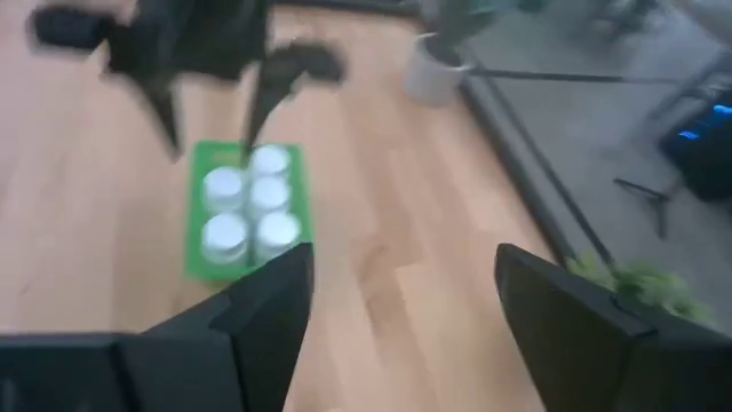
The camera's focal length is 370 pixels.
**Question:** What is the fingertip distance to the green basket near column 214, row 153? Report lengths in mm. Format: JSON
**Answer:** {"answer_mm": 346}

